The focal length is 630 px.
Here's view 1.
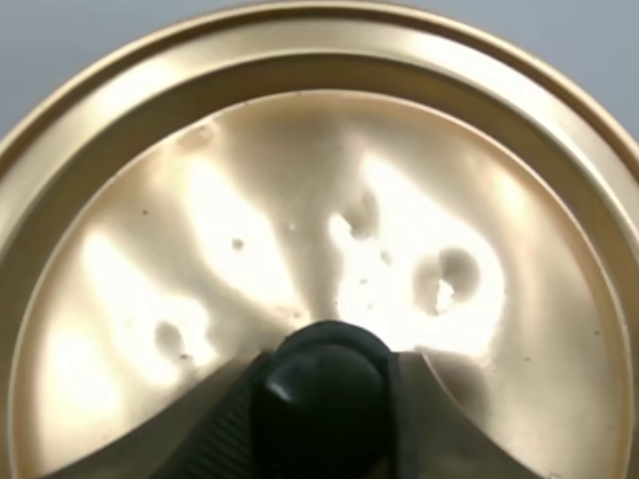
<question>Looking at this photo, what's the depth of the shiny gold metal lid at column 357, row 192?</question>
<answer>5.7 inches</answer>
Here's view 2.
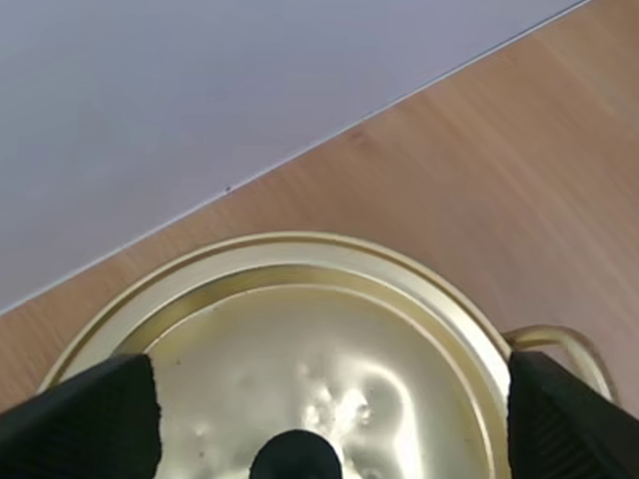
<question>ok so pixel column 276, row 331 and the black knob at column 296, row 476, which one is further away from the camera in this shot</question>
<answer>pixel column 276, row 331</answer>
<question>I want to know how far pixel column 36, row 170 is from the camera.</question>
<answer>8.9 inches</answer>
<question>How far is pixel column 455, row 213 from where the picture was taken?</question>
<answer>12.5 inches</answer>
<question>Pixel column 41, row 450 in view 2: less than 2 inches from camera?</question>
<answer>no</answer>
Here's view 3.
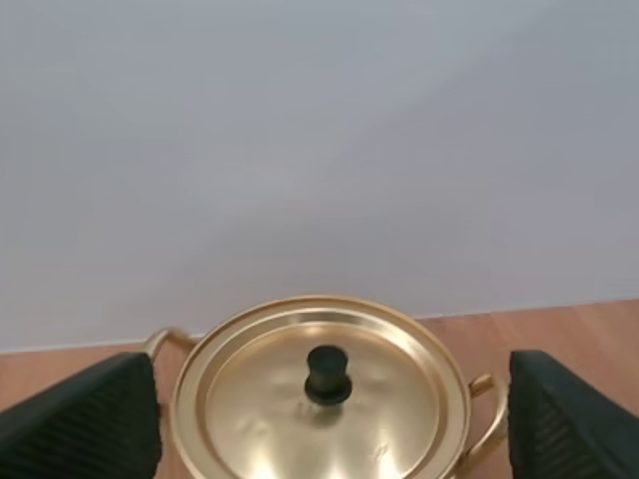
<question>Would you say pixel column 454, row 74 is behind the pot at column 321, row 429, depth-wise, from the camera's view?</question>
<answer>yes</answer>
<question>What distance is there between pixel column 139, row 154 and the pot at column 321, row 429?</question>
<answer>8.1 inches</answer>
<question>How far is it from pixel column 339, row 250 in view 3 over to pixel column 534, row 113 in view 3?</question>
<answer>6.9 inches</answer>
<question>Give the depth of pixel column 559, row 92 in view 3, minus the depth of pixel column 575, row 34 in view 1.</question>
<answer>3.4 inches</answer>
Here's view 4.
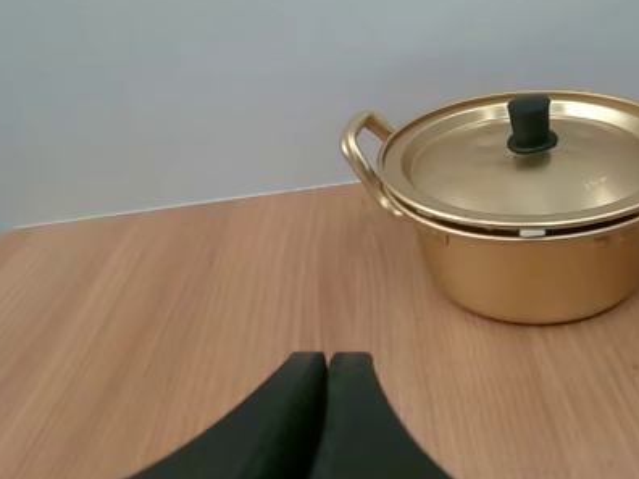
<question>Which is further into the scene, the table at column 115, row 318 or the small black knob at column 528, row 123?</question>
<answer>the table</answer>
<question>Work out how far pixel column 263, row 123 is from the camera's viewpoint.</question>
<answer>19.0 inches</answer>
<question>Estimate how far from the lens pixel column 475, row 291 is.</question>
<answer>12.4 inches</answer>
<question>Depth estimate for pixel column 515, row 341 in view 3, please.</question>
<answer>20.0 inches</answer>
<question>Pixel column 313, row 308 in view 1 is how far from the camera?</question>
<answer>5.6 inches</answer>
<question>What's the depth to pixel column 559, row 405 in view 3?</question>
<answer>3.5 inches</answer>
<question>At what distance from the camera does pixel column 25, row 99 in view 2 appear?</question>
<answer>7.7 inches</answer>
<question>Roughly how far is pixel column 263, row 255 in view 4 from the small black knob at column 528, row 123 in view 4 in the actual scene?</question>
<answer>8.0 inches</answer>
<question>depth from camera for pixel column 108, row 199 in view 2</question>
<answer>10.5 inches</answer>
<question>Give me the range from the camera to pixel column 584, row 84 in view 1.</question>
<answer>14.1 inches</answer>
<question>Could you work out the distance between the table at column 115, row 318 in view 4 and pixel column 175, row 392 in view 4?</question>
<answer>3.6 inches</answer>
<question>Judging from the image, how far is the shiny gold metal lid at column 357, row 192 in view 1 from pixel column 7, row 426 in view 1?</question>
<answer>3.6 inches</answer>
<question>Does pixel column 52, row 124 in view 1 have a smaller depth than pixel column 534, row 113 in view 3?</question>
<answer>yes</answer>
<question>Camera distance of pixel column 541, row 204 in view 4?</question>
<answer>11.2 inches</answer>
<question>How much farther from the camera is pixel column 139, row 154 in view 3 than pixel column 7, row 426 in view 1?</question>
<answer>10.6 inches</answer>
